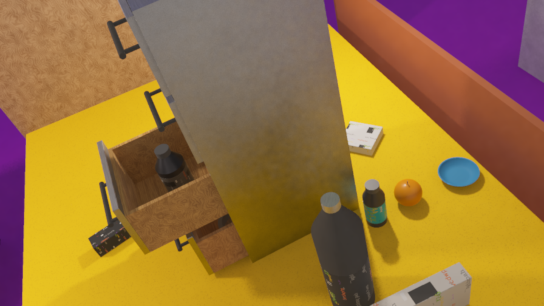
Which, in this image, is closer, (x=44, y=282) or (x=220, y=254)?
(x=220, y=254)

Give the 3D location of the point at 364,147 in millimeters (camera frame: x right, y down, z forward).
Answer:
(233, -13, 1217)

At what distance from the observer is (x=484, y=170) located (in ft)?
3.649

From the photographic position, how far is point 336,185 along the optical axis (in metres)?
1.038

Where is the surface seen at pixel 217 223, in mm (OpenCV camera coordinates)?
(-133, 171, 1169)

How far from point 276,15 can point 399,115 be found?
0.666 meters

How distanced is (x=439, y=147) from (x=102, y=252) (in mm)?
867

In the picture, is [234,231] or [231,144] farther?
[234,231]

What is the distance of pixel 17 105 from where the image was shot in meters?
1.593

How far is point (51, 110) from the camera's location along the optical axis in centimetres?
164.5

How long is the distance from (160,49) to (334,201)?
347 mm

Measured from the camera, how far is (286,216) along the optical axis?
1032mm

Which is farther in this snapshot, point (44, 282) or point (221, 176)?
point (44, 282)

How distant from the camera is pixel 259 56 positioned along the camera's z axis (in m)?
0.771

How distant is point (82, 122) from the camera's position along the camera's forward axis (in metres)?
1.636

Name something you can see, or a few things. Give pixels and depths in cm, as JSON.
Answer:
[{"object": "bottle", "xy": [343, 254], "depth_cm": 78.6}, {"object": "bowl", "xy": [458, 171], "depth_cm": 112.2}, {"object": "box", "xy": [363, 137], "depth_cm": 124.3}]

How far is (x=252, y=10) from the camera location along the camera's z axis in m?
0.720

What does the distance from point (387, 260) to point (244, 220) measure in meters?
0.310
